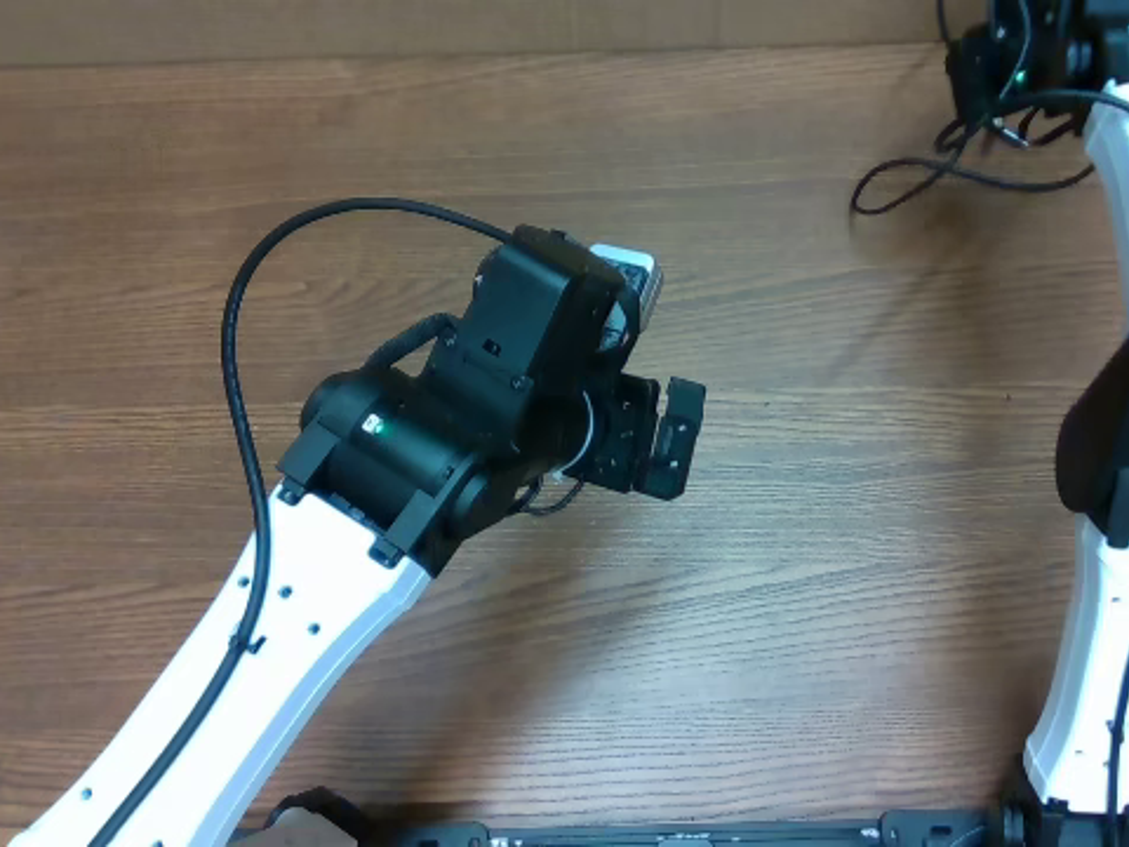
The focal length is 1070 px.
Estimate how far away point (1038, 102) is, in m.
0.772
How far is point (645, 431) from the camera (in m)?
0.578
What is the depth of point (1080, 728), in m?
0.652
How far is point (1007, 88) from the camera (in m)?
0.793
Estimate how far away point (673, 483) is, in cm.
59.6
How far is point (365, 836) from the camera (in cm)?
67.9
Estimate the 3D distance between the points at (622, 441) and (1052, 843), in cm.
38.3
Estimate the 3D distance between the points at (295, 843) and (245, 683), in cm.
26.6
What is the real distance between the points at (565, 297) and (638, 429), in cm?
13.0
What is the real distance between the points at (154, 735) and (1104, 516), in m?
0.492
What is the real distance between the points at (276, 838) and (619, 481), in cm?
28.2
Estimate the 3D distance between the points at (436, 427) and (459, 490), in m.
0.027
